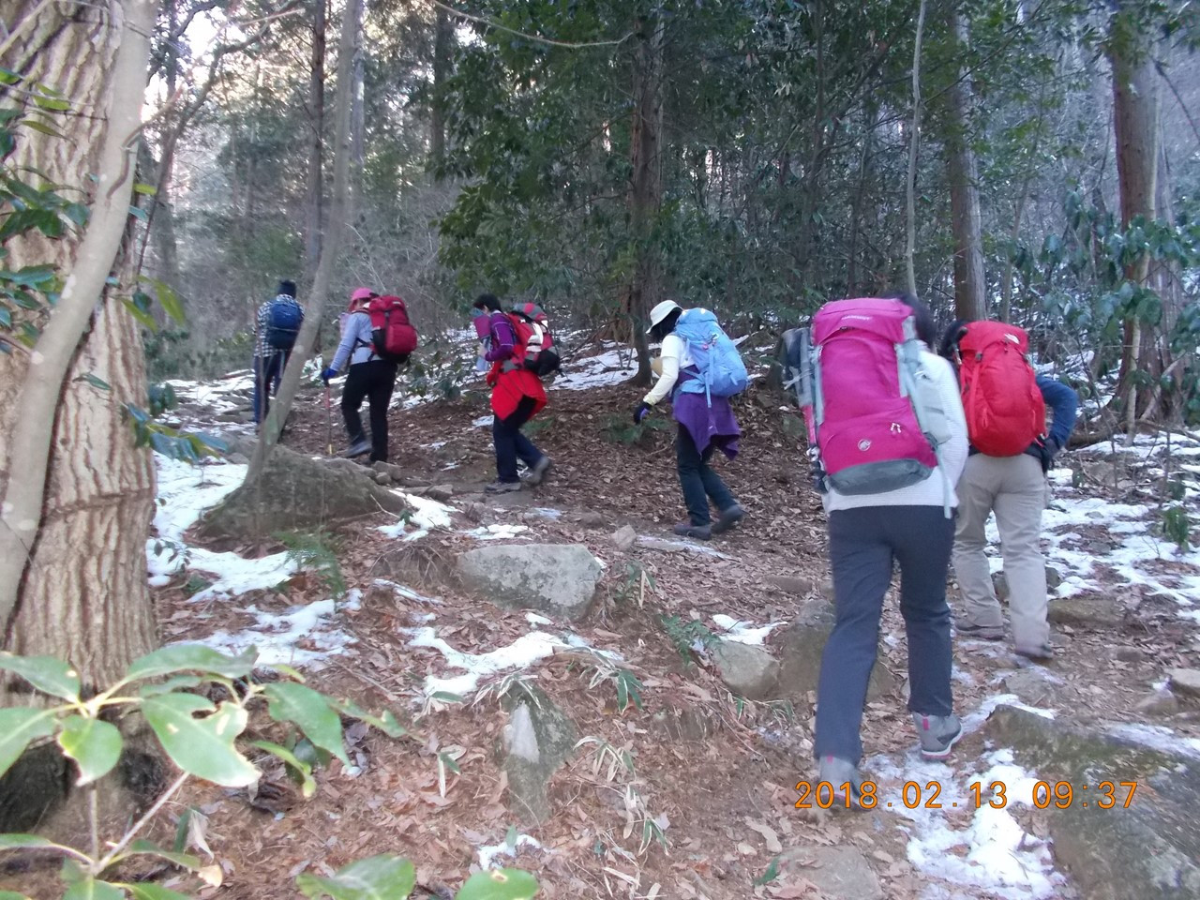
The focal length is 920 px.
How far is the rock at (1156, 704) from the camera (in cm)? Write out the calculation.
Edge pixels: (1134, 707), (1178, 703)
Real size ≈ 21.4 cm
Size in the image = √((1178 - 1134)² + (707 - 703)²) = 44 px
Distance from the camera = focal length × real size / size in the image = 920 × 21.4 / 44 = 447.5 cm
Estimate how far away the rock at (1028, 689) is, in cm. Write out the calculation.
Edge pixels: (1006, 675), (1051, 695)
Real size ≈ 24.1 cm
Size in the image = √((1051 - 1006)² + (695 - 675)²) = 49 px
Distance from the camera = focal length × real size / size in the image = 920 × 24.1 / 49 = 452.5 cm
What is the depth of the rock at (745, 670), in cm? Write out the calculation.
Edge pixels: (715, 667), (779, 667)
Real size ≈ 31.0 cm
Size in the image = 779 - 715 = 64 px
Distance from the camera = focal length × real size / size in the image = 920 × 31.0 / 64 = 445.6 cm
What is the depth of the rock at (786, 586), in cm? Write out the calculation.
Edge pixels: (765, 581), (812, 587)
Real size ≈ 29.8 cm
Size in the image = √((812 - 765)² + (587 - 581)²) = 47 px
Distance from the camera = focal length × real size / size in the image = 920 × 29.8 / 47 = 583.3 cm
